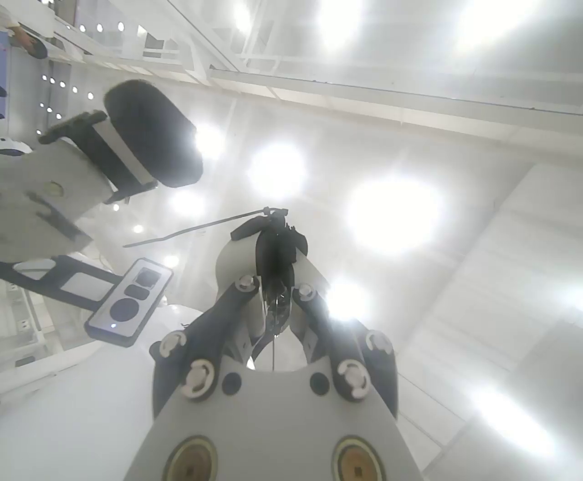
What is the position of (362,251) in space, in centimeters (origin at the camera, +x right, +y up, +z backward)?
(96.5, -14.4, -237.5)

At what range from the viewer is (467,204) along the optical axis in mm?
1859

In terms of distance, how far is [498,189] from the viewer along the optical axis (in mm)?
1761

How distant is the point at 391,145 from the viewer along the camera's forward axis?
2.18 m

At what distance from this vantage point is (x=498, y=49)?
5.211ft

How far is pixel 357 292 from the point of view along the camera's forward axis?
2.41 m

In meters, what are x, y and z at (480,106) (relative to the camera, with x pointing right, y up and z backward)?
(1.485, 0.981, -1.509)

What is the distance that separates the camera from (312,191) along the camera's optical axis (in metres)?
2.64

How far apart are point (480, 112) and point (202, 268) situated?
3828mm

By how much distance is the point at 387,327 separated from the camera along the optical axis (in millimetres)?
2177

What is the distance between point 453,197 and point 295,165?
1734 millimetres

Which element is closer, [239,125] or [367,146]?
[367,146]

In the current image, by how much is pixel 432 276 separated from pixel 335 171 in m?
1.53

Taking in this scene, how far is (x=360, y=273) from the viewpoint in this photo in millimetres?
2384

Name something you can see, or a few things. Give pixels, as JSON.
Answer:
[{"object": "zip tie", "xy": [196, 227]}]

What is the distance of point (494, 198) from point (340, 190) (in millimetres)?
1342
